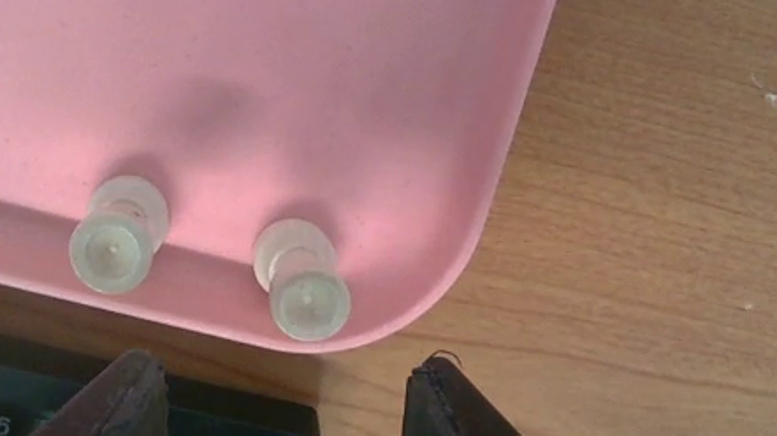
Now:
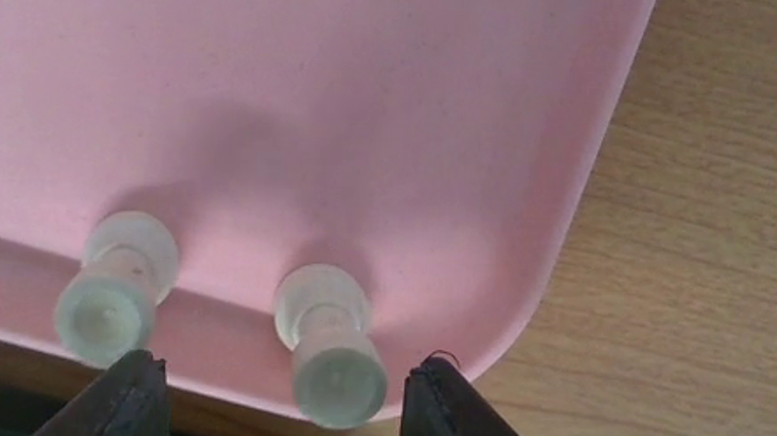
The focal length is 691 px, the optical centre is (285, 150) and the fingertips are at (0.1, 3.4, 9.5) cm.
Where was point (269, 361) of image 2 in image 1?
[248, 302]
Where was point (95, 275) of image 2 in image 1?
[103, 214]
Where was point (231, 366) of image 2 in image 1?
[216, 307]
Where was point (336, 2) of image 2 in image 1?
out of view
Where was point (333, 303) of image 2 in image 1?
[303, 247]
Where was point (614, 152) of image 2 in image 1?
[539, 116]
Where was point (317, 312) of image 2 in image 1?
[290, 255]
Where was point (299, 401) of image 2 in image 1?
[279, 320]
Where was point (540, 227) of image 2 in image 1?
[477, 179]
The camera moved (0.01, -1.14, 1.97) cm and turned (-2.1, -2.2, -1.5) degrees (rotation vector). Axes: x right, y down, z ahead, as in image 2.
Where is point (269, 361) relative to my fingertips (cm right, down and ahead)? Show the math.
Match in image 1: (248, 302)
Lens distortion: small
With the camera's turn undone = (248, 302) rotated by (2.1, 2.2, 1.5) degrees = (271, 275)
Disparity in y = 275 - 361 = -86 px
Pixels from centre = 275 - 150 = 125 px
Depth = (focal length × move down - pixels from centre × move ahead) / disparity = (691 × (-1.14) - 125 × 1.97) / (-86) = (-787.74 - 246.25) / (-86) = -1033.99 / (-86) = 12.0 cm
Right of the camera = (x - centre x) × depth / focal length = (269 - 285) × 12.0 / 691 = -0.3 cm
Down from the camera = (y - centre y) × depth / focal length = (361 - 150) × 12.0 / 691 = 3.7 cm
From the fingertips = (right, down, depth) - fingertips = (-0.3, 3.7, 12.0) - (0.1, 3.4, 9.5) = (-0.4, 0.3, 2.5) cm
Between the fingers? no
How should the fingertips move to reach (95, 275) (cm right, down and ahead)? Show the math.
Match in image 1: (103, 214)
Lens distortion: small
With the camera's turn undone = (103, 214) rotated by (2.1, 2.2, 1.5) degrees = (130, 184)
Disparity in y = 184 - 275 = -91 px
Pixels from centre = 184 - 150 = 34 px
Depth = (focal length × move down - pixels from centre × move ahead) / disparity = (691 × (-1.14) - 34 × 1.97) / (-91) = (-787.74 - 66.98) / (-91) = -854.72 / (-91) = 9.4 cm
Right of the camera = (x - centre x) × depth / focal length = (95 - 285) × 9.4 / 691 = -2.6 cm
Down from the camera = (y - centre y) × depth / focal length = (275 - 150) × 9.4 / 691 = 1.7 cm
From the fingertips = (right, down, depth) - fingertips = (-2.6, 1.7, 9.4) - (0.1, 3.4, 9.5) = (-2.7, -1.7, -0.1) cm
Between the fingers? maybe
